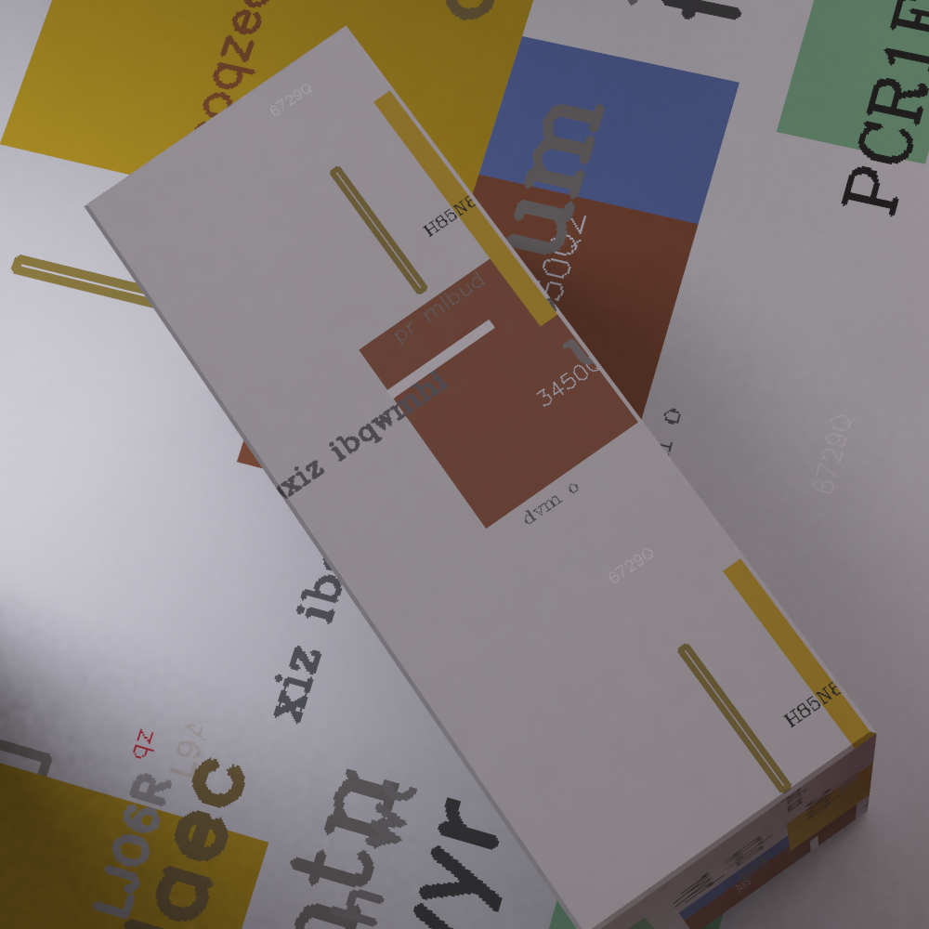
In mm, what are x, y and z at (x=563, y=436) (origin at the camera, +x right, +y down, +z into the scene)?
(18, -5, 425)

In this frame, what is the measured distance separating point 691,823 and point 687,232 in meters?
0.18

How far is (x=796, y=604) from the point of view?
0.52 m

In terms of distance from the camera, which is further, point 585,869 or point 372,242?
point 372,242

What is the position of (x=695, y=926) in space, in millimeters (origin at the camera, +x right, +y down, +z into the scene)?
(47, 95, 489)

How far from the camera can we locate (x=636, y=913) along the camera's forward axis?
0.41 m

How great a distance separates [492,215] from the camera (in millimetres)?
550

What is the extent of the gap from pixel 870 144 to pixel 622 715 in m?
0.19

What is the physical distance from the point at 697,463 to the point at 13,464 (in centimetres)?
15.7

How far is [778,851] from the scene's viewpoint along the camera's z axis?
18.26 inches

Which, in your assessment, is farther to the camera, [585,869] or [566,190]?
[566,190]

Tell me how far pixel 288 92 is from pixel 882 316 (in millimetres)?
153

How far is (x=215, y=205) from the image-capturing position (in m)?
0.45

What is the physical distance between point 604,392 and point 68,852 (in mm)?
179

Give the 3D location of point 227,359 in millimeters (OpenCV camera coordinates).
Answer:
(-44, -19, 438)

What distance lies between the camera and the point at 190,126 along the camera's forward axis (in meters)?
0.57

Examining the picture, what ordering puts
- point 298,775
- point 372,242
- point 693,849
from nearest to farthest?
point 693,849 < point 372,242 < point 298,775

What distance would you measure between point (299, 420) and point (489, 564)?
0.04 m

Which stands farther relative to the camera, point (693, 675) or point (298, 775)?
point (298, 775)

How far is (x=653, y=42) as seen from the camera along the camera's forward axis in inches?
21.89

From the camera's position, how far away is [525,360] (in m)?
0.43

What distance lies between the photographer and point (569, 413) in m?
0.43

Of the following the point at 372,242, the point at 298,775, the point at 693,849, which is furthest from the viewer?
the point at 298,775
